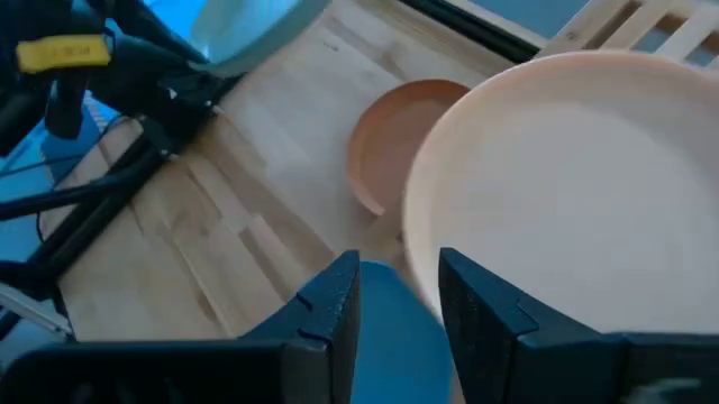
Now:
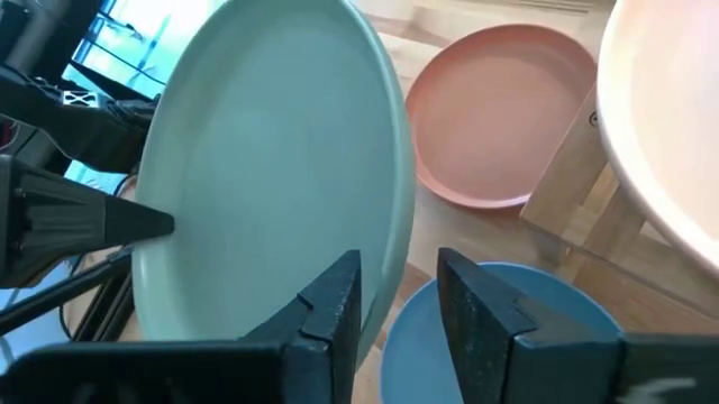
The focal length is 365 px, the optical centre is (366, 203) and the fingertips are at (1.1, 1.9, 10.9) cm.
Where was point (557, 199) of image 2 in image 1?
[387, 227]
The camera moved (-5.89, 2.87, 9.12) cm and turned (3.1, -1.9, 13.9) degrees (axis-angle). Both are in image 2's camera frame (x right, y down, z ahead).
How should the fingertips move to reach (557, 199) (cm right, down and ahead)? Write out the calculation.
Match in image 1: (387, 227)
Lens distortion: small
Without the rotation = (387, 227) rotated by (-3.1, 1.9, -13.9) degrees = (407, 240)
Shift in x = 407 - 557 = -150 px
Pixels from centre = 407 - 366 = 41 px
Depth = (focal length × move right - pixels from centre × move ahead) / shift = (365 × (-5.89) - 41 × 9.12) / (-150) = (-2149.85 - 373.92) / (-150) = -2523.77 / (-150) = 16.8 cm
Right of the camera = (x - centre x) × depth / focal length = (557 - 366) × 16.8 / 365 = 8.8 cm
Down from the camera = (y - centre y) × depth / focal length = (199 - 203) × 16.8 / 365 = -0.2 cm
From the fingertips = (right, down, depth) - fingertips = (8.8, -0.2, 16.8) - (1.1, 1.9, 10.9) = (7.7, -2.1, 5.9) cm
Would the fingertips close on that exact spot? no
